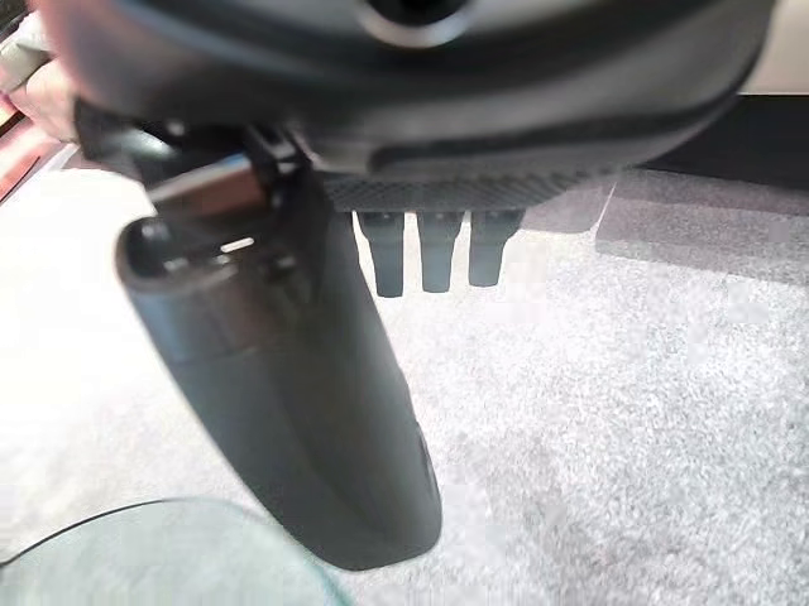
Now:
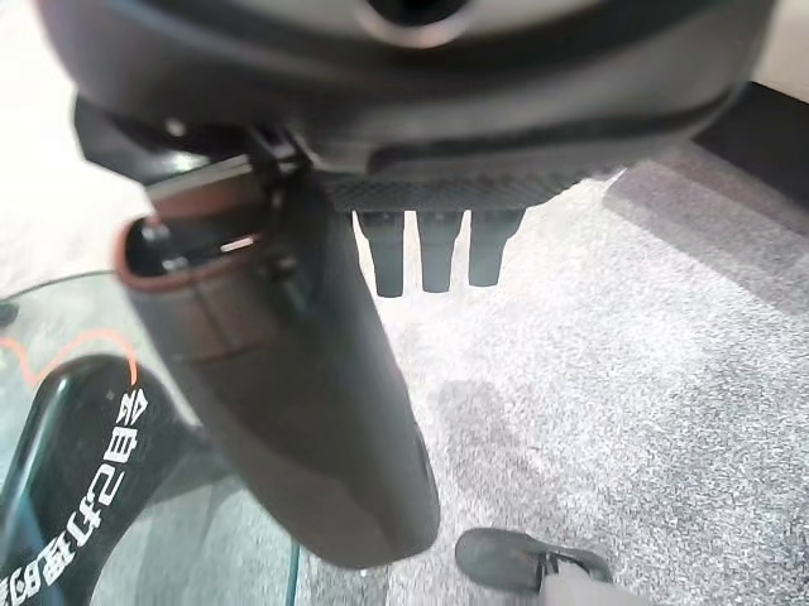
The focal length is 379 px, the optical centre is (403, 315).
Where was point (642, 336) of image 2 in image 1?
[720, 370]
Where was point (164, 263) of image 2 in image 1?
on the gripper
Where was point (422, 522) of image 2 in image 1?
on the gripper
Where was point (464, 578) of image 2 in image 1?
out of view
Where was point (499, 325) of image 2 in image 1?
[554, 409]
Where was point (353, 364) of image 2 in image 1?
on the gripper
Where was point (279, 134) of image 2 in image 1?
on the gripper
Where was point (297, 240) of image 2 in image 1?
on the gripper
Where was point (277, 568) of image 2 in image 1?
out of view
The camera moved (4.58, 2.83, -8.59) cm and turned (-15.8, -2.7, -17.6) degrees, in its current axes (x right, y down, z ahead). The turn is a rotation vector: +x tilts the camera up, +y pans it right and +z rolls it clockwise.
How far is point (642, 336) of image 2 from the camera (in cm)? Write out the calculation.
Match in image 1: (720, 370)
Lens distortion: small
With the camera's turn undone = (720, 370) rotated by (15.8, 2.7, 17.6) degrees = (723, 363)
Shift in x = 723 - 642 = 81 px
Pixels from centre = 723 - 403 = 320 px
Depth = (focal length * move right - pixels from centre * move ahead) / shift = (379 * 4.58 - 320 * (-8.59)) / 81 = (1735.82 - (-2748.8)) / 81 = 4484.62 / 81 = 55.4 cm
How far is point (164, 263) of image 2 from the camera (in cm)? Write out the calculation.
Match in image 1: it moves with the camera, so can't triangulate
Estimated depth ≈ 5.3 cm
